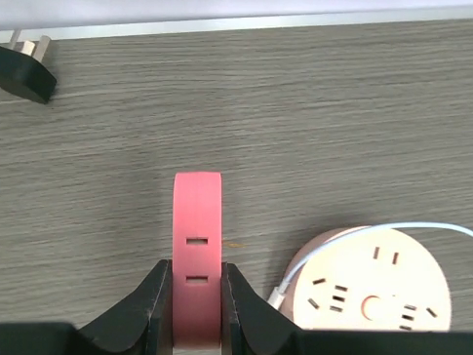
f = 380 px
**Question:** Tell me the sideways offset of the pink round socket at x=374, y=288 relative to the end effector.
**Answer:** 10.5cm right

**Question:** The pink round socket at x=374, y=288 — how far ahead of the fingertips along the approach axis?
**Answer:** 3.6cm

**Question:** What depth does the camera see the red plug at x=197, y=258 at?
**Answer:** 12.7cm

